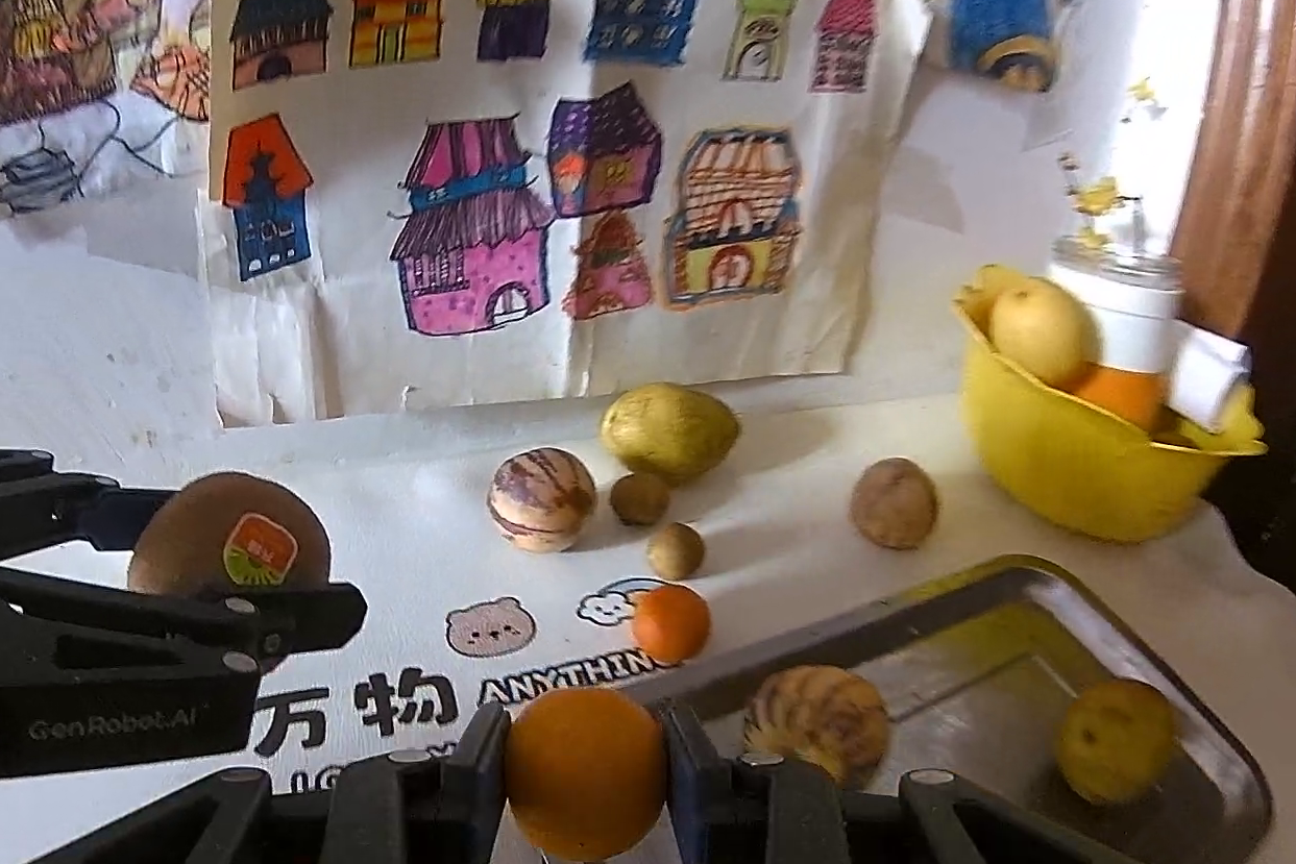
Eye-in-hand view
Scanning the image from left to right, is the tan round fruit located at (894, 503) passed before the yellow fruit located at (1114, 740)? Yes
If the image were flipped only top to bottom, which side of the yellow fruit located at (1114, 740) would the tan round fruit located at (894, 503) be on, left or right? Left
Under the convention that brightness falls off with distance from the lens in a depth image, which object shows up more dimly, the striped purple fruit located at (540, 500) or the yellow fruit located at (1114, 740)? The striped purple fruit
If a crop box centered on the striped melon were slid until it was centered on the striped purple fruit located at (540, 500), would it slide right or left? Left
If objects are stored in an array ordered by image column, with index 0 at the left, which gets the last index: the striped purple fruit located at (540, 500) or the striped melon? The striped melon
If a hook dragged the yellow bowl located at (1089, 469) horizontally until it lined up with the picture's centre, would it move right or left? Left
